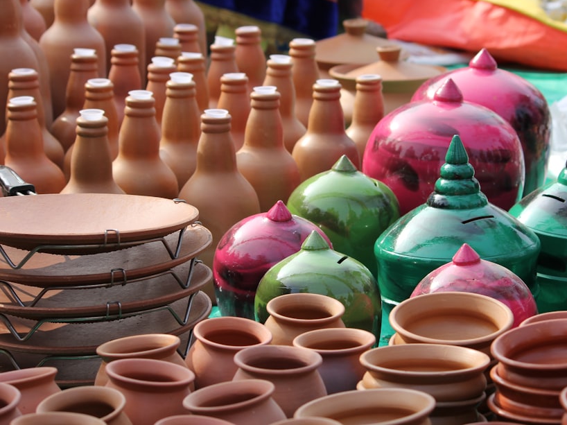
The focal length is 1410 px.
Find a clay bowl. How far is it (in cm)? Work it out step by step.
Pixel: (427, 369)
Endpoints: (362, 364), (484, 375)
Size in pixels = √((484 - 362)² + (375 - 364)²) = 122 px
True size ≈ 11.8 cm
Depth = focal length × true size / size in pixels = 1410 × 11.8 / 122 = 136.4 cm
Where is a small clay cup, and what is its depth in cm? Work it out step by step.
Pixel: (452, 319)
Endpoints: (389, 318), (511, 321)
Size in pixels = √((511 - 389)² + (321 - 318)²) = 122 px
True size ≈ 12.7 cm
Depth = focal length × true size / size in pixels = 1410 × 12.7 / 122 = 146.8 cm
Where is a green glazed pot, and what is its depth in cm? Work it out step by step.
Pixel: (326, 282)
Endpoints: (269, 270), (380, 297)
Size in pixels = √((380 - 269)² + (297 - 270)²) = 114 px
True size ≈ 13.3 cm
Depth = focal length × true size / size in pixels = 1410 × 13.3 / 114 = 164.5 cm
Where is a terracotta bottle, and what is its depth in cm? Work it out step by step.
Pixel: (218, 182)
Endpoints: (213, 295), (215, 109)
Size in pixels = √((215 - 213)² + (295 - 109)²) = 186 px
True size ≈ 24.9 cm
Depth = focal length × true size / size in pixels = 1410 × 24.9 / 186 = 188.8 cm
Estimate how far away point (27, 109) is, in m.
1.928
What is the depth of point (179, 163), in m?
2.019
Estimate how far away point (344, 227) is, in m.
1.841
